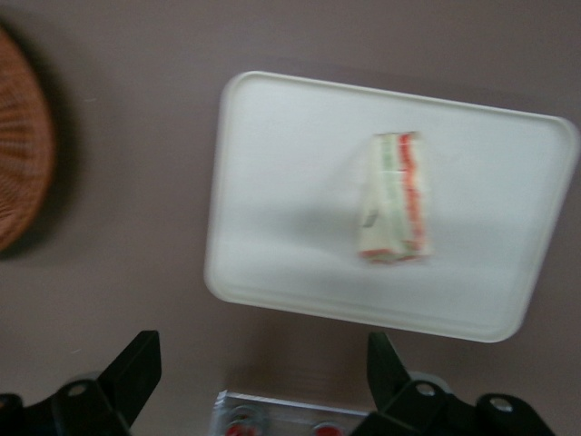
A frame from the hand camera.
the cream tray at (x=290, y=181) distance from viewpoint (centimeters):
39.6
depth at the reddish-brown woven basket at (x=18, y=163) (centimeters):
39.9
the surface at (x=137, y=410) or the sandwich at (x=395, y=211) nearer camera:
surface at (x=137, y=410)
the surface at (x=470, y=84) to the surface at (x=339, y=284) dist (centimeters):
26.0
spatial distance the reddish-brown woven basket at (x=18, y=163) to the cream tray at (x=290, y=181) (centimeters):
31.1
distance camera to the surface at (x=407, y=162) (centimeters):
38.5
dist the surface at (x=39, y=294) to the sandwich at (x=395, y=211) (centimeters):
45.8
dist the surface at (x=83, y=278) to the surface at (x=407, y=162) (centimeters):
41.7
